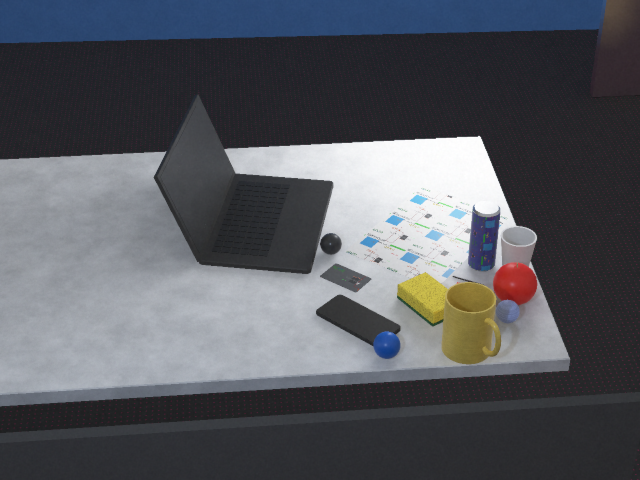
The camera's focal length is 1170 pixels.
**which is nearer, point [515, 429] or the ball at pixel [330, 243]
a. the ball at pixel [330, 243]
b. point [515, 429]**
b

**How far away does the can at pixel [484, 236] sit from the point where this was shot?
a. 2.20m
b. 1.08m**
a

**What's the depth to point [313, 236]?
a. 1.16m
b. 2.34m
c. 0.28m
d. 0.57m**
b

